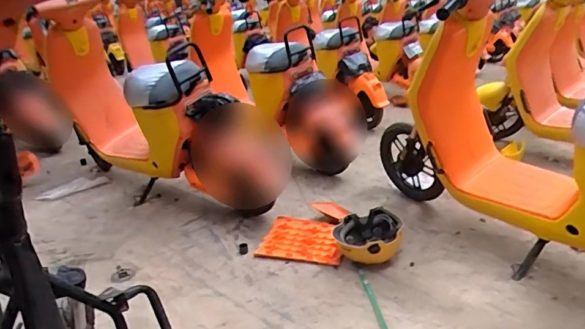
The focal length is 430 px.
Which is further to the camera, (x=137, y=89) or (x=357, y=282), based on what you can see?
(x=137, y=89)

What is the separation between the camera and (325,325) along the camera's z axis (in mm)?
1299

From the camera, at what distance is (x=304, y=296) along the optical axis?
142.3 cm

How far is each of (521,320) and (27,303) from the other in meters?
1.294

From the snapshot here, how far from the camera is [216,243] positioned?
5.797 ft

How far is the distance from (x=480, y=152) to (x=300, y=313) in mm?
933

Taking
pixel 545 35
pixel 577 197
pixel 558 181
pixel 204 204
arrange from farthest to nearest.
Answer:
pixel 545 35 > pixel 204 204 > pixel 558 181 > pixel 577 197

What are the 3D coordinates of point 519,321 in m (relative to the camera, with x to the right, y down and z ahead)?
(0.680, 0.471, 1.299)

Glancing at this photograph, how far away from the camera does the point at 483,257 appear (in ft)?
5.251

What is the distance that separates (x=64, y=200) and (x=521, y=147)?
2402 mm

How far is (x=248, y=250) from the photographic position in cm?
166.0

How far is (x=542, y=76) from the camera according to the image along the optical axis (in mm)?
2365

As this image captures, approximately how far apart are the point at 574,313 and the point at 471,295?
30.1 cm

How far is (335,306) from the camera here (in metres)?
1.369

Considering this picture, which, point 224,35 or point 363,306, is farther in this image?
point 224,35

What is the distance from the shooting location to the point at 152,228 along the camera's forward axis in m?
1.820

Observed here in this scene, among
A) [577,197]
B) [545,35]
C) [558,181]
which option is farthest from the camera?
[545,35]

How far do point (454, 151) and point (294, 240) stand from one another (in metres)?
0.713

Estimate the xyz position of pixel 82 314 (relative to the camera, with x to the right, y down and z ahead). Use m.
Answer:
(-0.382, 0.273, 0.788)

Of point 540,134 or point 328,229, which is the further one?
point 540,134

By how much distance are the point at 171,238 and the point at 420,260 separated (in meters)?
0.983

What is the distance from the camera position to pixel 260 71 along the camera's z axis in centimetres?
219.1

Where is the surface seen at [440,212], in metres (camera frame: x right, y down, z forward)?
(0.652, 0.211, 1.904)
